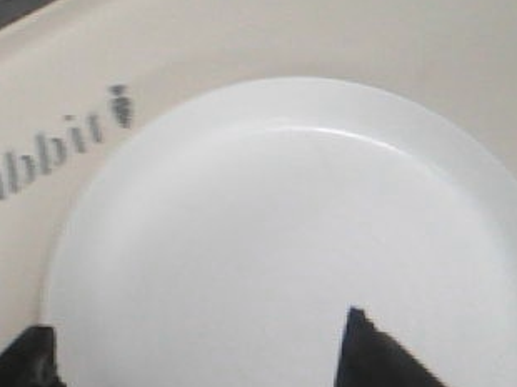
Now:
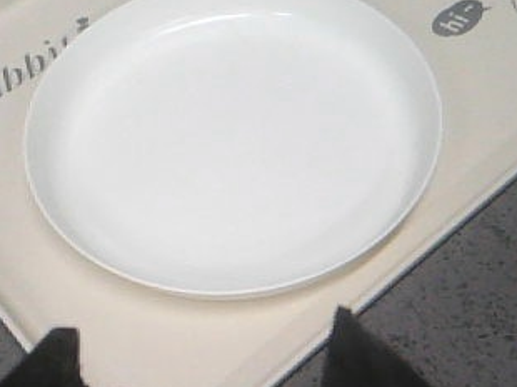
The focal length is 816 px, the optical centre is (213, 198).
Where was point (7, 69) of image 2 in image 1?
[13, 154]
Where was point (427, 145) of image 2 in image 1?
out of view
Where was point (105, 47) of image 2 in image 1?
[155, 156]
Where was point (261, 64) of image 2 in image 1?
[349, 205]
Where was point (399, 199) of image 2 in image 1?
out of view
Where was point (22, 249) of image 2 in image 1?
out of view
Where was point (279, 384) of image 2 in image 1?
out of view
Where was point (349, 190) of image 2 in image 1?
out of view
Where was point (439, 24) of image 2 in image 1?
out of view
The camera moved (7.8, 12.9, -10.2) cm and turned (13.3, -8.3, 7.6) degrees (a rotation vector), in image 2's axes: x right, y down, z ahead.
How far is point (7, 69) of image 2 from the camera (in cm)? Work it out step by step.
Match in image 1: (13, 154)
Lens distortion: small
With the camera's turn undone = (13, 154) rotated by (-13.3, 8.3, -7.6) degrees = (141, 363)
Shift in y = 363 - 69 = 294 px
Pixels from centre = 363 - 198 = 165 px
Depth = (focal length · move down - pixels from centre · move ahead) / shift = (816 · 12.9 - 165 · (-10.2)) / 294 = (10526.4 - (-1683)) / 294 = 12209.4 / 294 = 41.5 cm
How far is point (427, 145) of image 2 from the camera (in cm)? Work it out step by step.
Match in image 1: out of view, so can't triangulate
Depth by eye ≈ 34.9 cm
